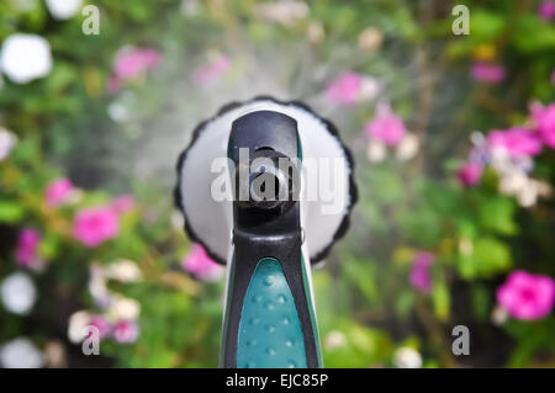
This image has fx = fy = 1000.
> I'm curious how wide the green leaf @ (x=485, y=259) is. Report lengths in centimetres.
2.5
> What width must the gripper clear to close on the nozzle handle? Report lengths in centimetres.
3.3
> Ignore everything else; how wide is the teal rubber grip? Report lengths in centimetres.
2.2
